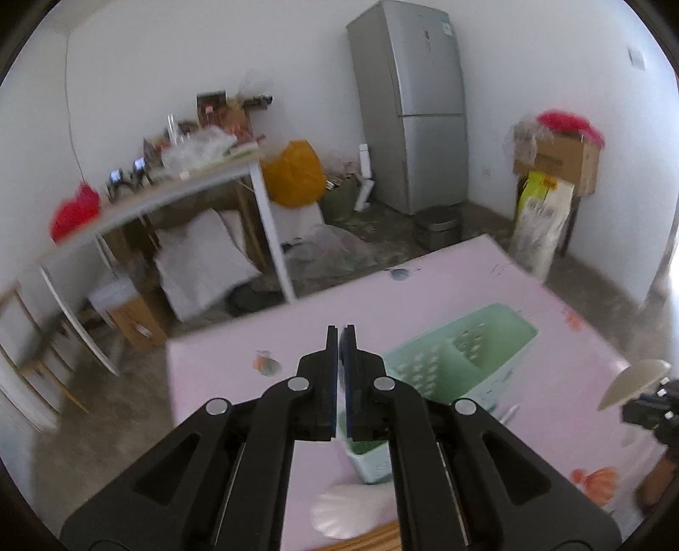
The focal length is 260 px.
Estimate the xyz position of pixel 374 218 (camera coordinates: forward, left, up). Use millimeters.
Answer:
(1889, -251, 375)

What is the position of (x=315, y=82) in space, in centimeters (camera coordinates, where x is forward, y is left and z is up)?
(161.4, 19.8, 143.5)

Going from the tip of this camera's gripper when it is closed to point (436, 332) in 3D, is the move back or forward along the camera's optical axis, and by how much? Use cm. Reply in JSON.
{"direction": "forward", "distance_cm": 7.5}

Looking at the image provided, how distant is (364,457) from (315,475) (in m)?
0.14

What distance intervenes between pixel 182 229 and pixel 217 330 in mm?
1088

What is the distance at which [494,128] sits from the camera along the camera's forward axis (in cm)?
140.0

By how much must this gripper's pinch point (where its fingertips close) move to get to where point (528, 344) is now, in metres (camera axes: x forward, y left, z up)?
(0.035, -0.153, -0.026)

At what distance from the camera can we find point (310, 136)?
1816 millimetres

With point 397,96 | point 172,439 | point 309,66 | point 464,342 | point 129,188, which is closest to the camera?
point 172,439

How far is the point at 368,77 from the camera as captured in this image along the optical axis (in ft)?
5.02

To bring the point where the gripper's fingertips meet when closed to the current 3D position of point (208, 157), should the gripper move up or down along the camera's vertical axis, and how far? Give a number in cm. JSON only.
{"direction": "up", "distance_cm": 40.7}

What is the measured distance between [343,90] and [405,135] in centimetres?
71.9

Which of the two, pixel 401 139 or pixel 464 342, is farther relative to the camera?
pixel 401 139

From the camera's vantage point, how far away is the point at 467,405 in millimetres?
66

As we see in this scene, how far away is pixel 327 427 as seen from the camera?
0.214 feet

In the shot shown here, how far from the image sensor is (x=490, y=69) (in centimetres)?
114.5

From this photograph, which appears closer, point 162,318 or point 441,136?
point 162,318

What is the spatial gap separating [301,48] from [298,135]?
0.75m

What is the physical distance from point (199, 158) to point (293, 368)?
0.74 m

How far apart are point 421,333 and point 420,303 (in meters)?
0.07

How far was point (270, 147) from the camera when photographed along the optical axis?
1753 millimetres

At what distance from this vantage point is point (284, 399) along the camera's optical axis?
2.78 inches

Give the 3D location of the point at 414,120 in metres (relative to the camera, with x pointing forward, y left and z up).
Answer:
(1.444, -0.476, 0.967)

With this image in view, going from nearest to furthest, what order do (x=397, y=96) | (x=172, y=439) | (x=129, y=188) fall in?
(x=172, y=439) → (x=129, y=188) → (x=397, y=96)

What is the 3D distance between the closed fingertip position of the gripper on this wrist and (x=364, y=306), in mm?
322

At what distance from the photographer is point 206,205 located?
1.56 meters

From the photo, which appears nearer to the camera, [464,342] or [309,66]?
[464,342]
